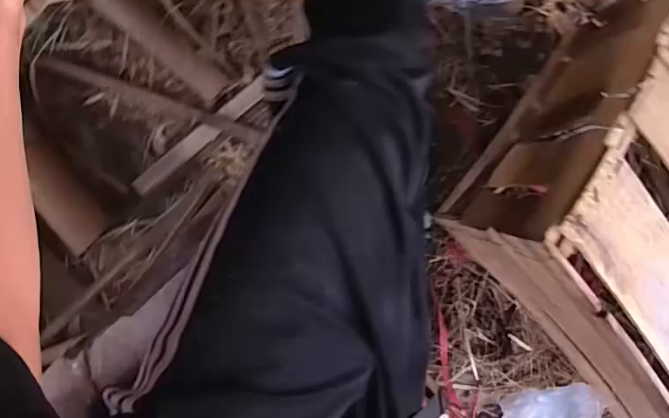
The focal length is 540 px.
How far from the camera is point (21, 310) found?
12.78 inches

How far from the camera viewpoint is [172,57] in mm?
690

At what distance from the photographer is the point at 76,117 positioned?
0.705m

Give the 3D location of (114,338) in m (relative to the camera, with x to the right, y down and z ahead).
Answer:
(-0.203, 0.127, 0.468)

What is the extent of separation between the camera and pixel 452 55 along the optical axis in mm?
767

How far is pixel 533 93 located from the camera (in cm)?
73.7

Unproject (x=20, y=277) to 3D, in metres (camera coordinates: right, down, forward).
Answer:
(-0.219, 0.052, 0.329)

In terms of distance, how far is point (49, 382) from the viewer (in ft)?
1.482

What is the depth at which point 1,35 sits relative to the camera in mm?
325

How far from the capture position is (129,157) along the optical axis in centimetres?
71.1

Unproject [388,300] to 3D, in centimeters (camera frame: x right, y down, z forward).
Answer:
(4.4, 7.1, 41.7)

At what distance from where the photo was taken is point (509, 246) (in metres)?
0.533

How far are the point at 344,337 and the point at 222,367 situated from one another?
0.091 metres
